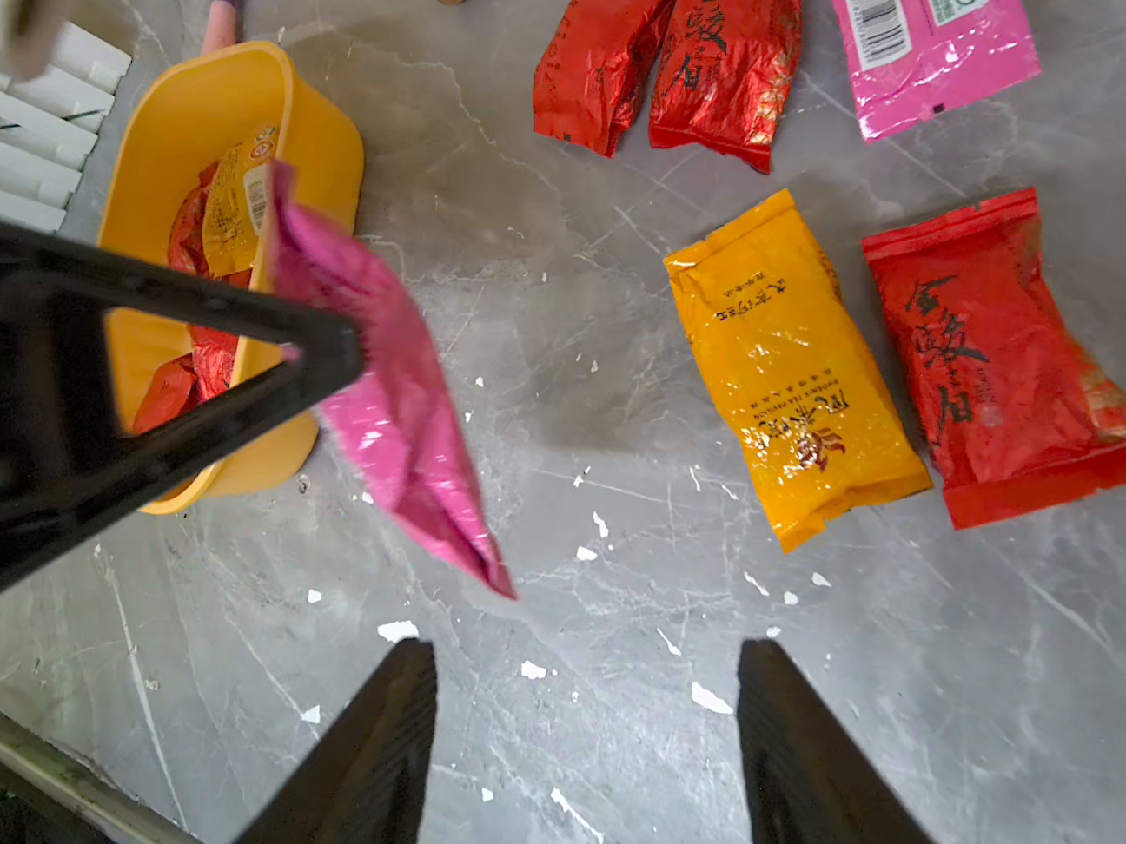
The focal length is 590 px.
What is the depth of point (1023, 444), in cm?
17.6
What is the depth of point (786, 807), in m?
0.08
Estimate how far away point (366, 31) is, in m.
0.40
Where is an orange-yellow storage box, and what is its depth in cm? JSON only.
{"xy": [228, 102], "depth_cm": 38.1}
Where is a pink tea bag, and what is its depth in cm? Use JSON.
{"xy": [391, 399], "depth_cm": 16.7}
